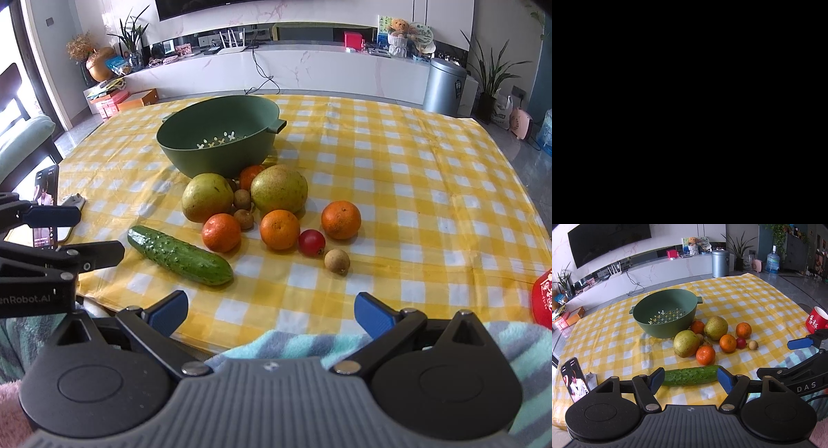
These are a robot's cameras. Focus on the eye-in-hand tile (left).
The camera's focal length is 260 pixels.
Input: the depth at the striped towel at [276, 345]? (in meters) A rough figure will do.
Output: The striped towel at [276, 345] sits about 0.20m away.
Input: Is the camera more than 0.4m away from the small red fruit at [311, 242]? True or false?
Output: False
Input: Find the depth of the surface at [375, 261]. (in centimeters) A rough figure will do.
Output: Estimated at 28cm.
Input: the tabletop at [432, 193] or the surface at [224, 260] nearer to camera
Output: The closer one is the surface at [224, 260].
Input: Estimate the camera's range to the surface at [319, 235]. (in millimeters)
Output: Around 283mm.
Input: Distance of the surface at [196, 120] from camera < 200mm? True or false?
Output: False
